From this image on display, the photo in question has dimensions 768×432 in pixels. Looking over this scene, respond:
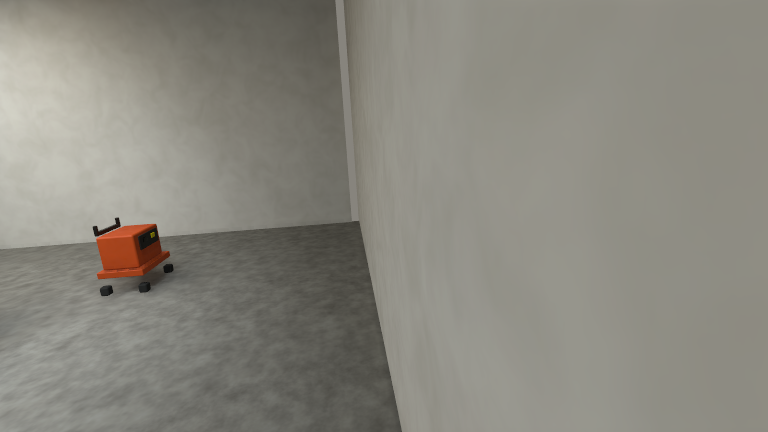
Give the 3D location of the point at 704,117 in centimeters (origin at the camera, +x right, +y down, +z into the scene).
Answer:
(20.3, -6.2, 22.9)

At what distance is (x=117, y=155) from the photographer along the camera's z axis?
259.71 inches

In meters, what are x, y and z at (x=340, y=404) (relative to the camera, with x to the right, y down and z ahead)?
(-0.294, 1.276, 2.453)

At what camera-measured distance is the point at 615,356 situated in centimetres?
32.5

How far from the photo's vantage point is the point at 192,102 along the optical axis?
654.2 cm

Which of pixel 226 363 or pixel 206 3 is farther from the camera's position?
pixel 206 3

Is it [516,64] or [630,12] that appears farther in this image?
[516,64]

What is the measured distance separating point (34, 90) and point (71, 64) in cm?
78.7

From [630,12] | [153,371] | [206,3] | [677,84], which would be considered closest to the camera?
[677,84]

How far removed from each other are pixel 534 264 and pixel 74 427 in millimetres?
3219

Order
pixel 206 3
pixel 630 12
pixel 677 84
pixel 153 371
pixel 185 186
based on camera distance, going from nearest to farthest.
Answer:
1. pixel 677 84
2. pixel 630 12
3. pixel 153 371
4. pixel 206 3
5. pixel 185 186

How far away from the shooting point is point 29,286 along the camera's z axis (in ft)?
15.885

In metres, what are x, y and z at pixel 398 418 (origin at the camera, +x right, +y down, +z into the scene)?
(0.092, 1.290, 2.308)

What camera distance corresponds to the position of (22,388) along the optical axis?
278.9cm

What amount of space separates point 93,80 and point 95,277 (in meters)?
3.587

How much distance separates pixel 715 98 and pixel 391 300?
2.103m

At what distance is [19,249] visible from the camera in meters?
6.649

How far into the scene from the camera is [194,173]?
22.372 ft

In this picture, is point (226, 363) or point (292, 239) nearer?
point (226, 363)

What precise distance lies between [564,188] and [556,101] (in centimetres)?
9.3

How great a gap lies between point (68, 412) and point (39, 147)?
610.6cm

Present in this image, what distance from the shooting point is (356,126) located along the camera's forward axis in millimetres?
5273

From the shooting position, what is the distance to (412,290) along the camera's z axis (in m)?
1.412
